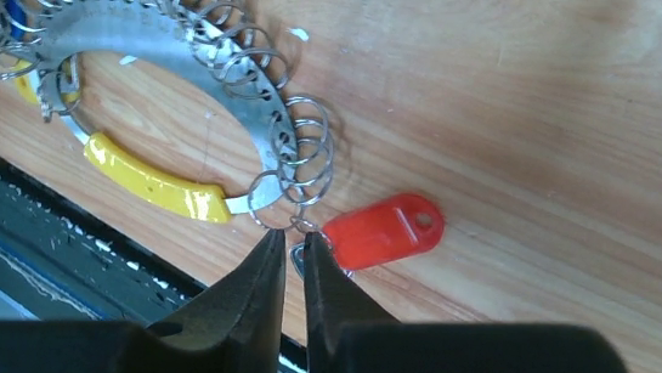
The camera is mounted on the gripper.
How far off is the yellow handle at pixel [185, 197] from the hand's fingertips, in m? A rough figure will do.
0.07 m
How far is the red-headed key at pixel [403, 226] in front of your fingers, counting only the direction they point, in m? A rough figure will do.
0.01 m
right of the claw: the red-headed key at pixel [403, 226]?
yes
